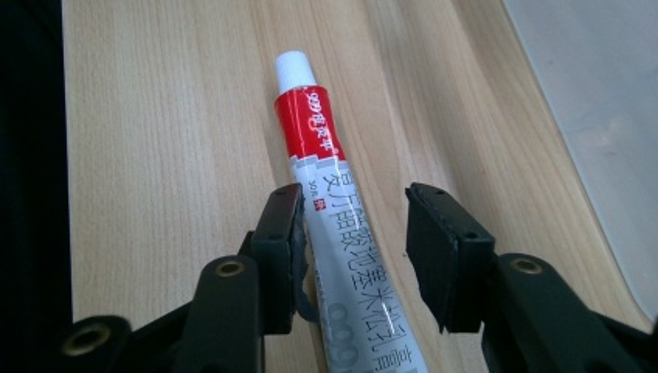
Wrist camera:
Measured from the camera, the tube located at [329, 226] is 11 centimetres away.
From the viewpoint of this photo, the spot at [323, 219] is 11 centimetres away.
The distance between the lens and the spot at [292, 142] is 12 centimetres.
A straight line from the spot at [62, 72] to the tube located at [329, 226] would be 13 centimetres long.
The distance from the spot at [323, 219] to the spot at [292, 142] is 3 centimetres.
Seen from the camera, the spot at [62, 72] lies at a depth of 14 centimetres.
The vector from the spot at [654, 255] to the spot at [73, 232] has a length of 22 centimetres.
